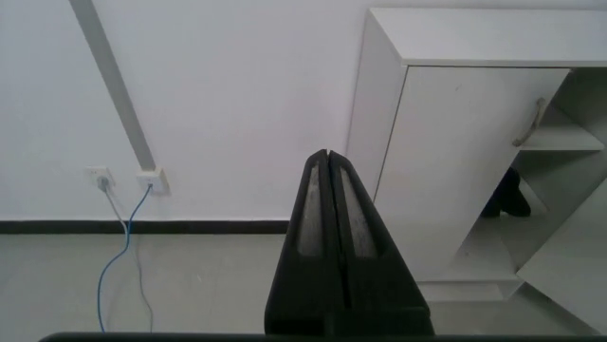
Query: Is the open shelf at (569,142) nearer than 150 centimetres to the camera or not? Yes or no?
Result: Yes
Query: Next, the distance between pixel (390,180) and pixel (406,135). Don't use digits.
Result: Ten centimetres
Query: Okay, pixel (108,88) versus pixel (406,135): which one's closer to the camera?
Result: Pixel (406,135)
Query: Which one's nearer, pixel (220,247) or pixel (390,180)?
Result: Pixel (390,180)
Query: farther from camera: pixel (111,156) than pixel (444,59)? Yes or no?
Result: Yes
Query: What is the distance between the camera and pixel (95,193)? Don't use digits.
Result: One hundred one centimetres
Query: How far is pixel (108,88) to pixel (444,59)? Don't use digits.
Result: Seventy-two centimetres
